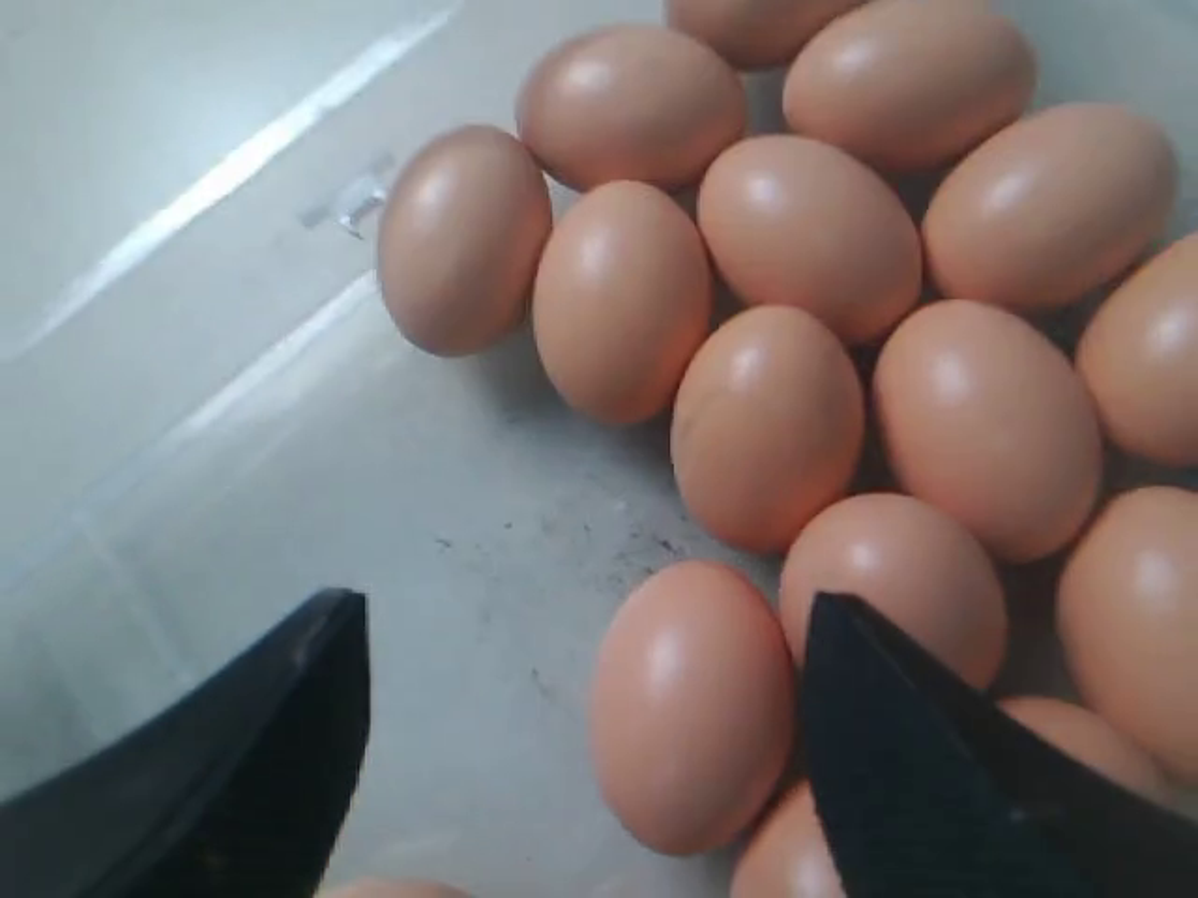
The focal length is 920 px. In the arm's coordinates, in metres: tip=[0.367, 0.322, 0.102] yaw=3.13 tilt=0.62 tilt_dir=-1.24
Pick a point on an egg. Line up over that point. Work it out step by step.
Egg: at (693, 687)
Where the gripper would land: (660, 646)
Gap right in the image ≈ 0.006 m
Gap up in the image ≈ -0.007 m
Image right, in the arm's axes = (cos(yaw), sin(yaw)) = (cos(3.13), sin(3.13)) = (-1.000, 0.012)
Image up, in the arm's axes = (-sin(yaw), cos(yaw)) = (-0.012, -1.000)
Move = gap right · image right + gap up · image up = 0.006 · (-1.000, 0.012) + (-0.007) · (-0.012, -1.000) = (-0.006, 0.007) m
Target = tip + move = (0.367, 0.322) + (-0.006, 0.007) = (0.361, 0.329) m
Distance to move = √((-0.006)² + 0.007²) = 0.009 m
Lined up to begin with (within 0.02 m)? 0.009 < 0.02, so yes
